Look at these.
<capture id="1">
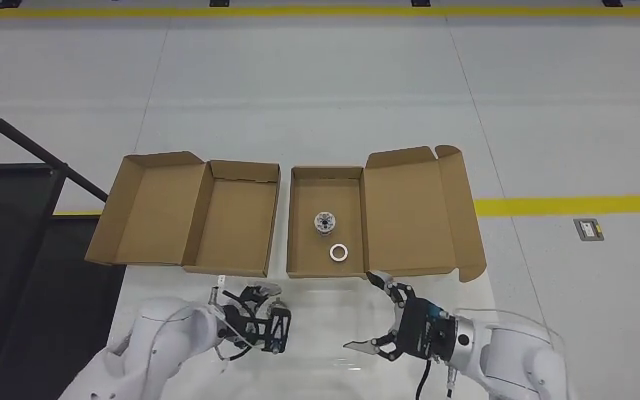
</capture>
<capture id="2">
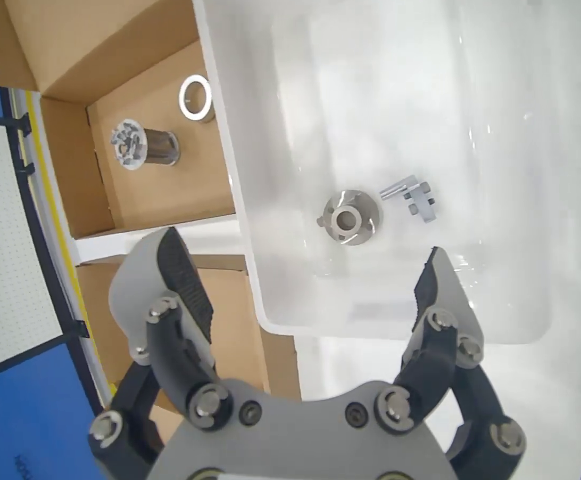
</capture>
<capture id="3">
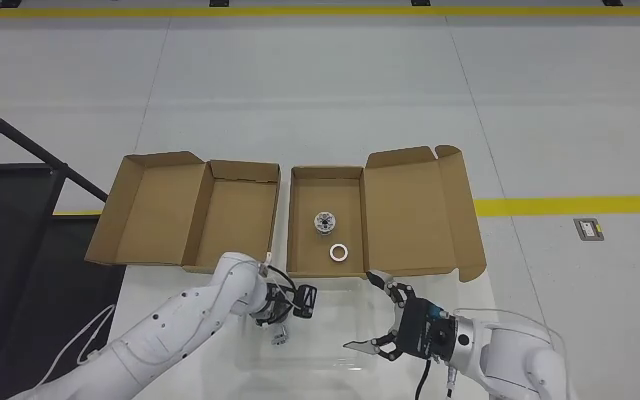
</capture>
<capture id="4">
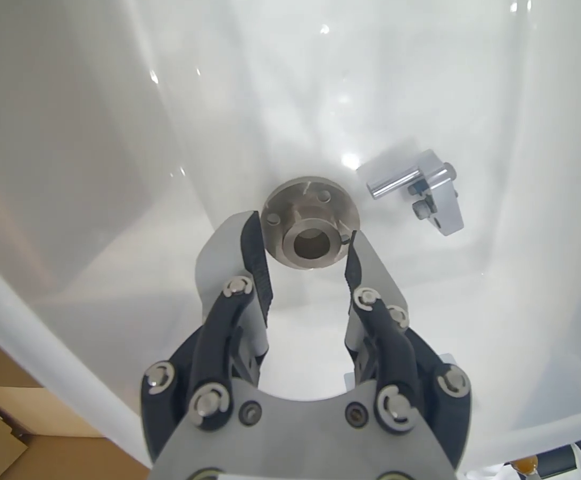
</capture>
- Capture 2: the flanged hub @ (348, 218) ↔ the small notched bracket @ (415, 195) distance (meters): 0.06
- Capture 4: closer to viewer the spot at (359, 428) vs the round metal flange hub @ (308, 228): spot at (359, 428)
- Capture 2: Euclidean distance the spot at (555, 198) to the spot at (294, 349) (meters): 0.30
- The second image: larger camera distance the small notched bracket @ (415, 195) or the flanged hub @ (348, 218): flanged hub
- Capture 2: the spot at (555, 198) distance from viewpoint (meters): 0.18
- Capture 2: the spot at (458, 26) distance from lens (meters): 0.19
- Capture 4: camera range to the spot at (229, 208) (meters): 0.14
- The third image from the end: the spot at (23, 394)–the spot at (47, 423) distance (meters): 0.26
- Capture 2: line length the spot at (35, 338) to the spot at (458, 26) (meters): 2.38
